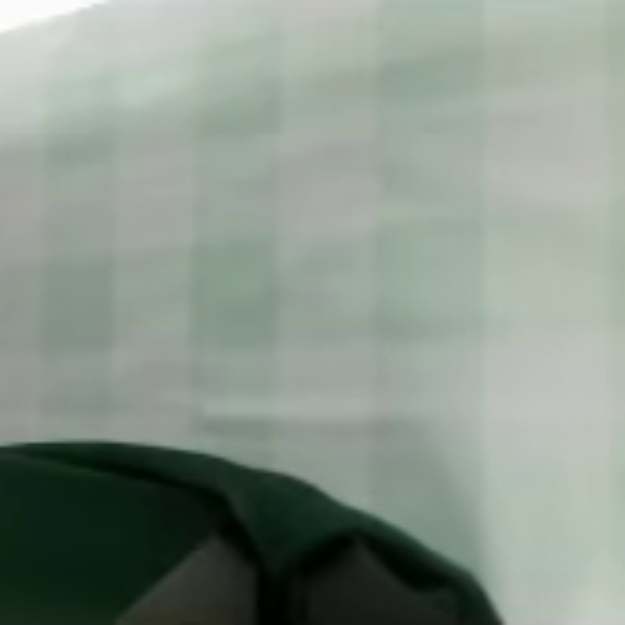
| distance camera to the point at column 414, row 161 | 31.6 cm |
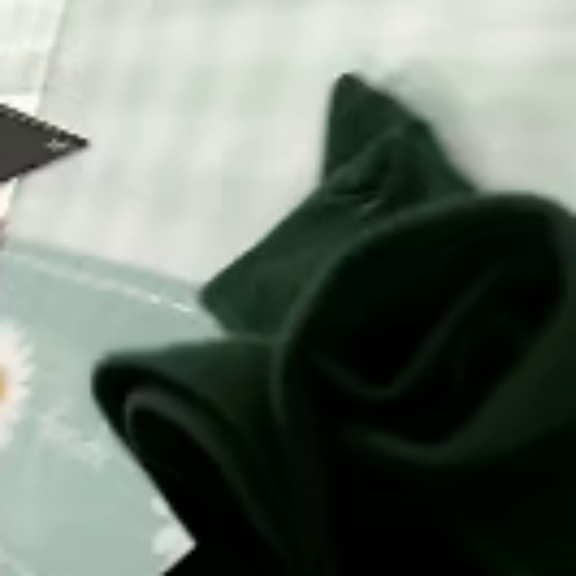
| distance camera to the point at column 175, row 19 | 76.1 cm |
